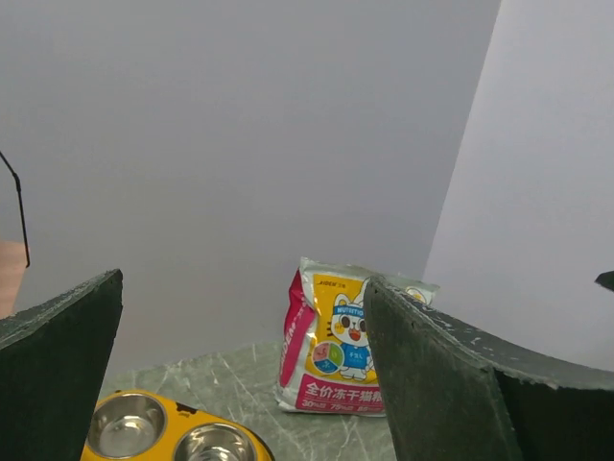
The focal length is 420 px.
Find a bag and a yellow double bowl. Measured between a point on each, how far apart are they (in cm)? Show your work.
Bag: pixel (329, 383), depth: about 77.1 cm
Yellow double bowl: pixel (145, 426), depth: about 74.3 cm
Gap in the image plane: about 34.4 cm
Depth gap = 77.1 - 74.3 = 2.8 cm
Straight-line distance = sqrt(gap in the image plane^2 + depth gap^2) = sqrt(34.4^2 + 2.8^2) = 34.5 cm
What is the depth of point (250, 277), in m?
0.938
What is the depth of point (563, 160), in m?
0.814
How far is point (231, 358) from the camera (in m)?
0.957
